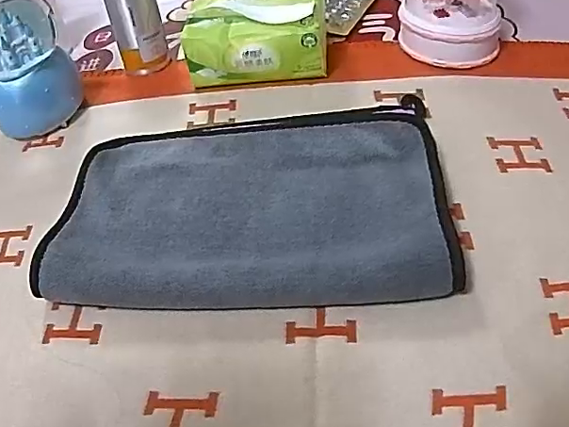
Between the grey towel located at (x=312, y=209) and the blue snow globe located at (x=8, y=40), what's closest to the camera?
grey towel
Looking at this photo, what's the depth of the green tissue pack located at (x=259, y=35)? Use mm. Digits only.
492
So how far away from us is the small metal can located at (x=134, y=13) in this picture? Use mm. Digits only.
532
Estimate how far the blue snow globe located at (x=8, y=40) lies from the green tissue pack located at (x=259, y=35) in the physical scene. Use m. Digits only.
0.241
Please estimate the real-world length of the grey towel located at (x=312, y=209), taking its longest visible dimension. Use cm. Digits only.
29.6
